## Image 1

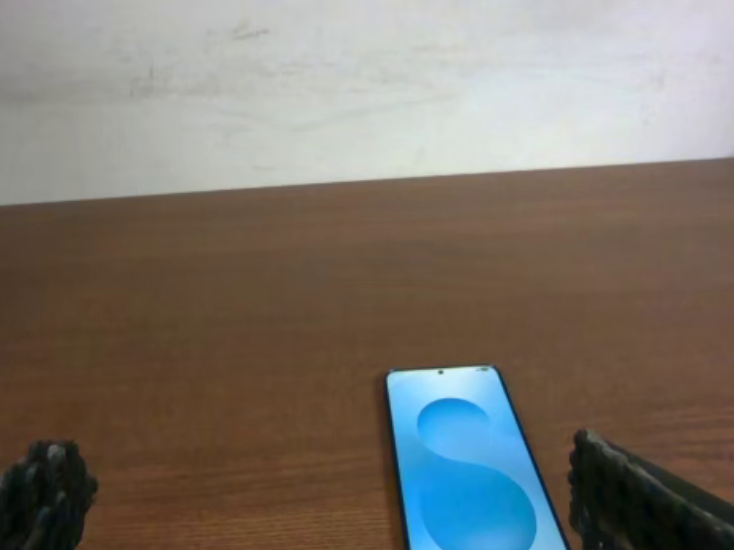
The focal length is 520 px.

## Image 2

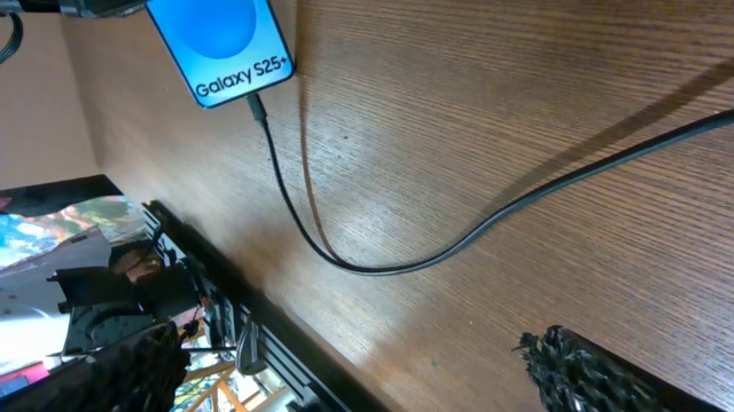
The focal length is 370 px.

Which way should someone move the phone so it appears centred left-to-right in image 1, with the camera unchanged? Left
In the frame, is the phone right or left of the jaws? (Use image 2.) Left
